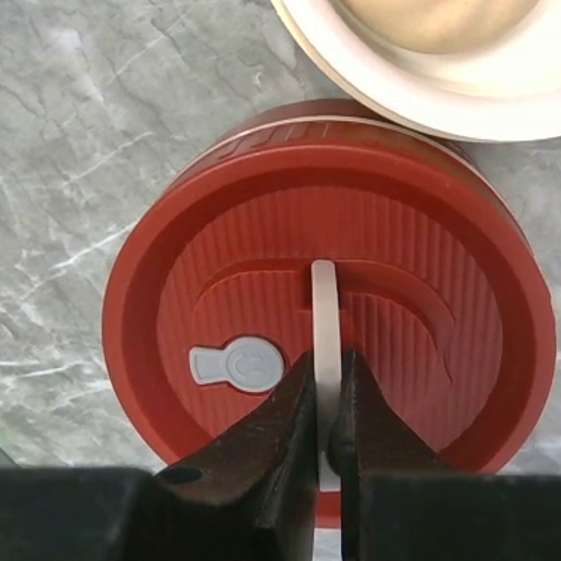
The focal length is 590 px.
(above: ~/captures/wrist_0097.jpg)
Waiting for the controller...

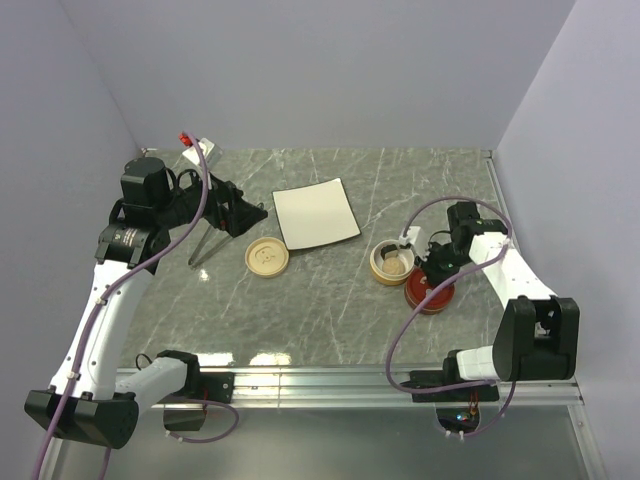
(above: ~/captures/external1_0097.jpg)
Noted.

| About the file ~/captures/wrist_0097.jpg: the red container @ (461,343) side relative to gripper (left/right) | right |
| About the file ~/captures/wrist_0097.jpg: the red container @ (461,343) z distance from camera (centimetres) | 15.2 |
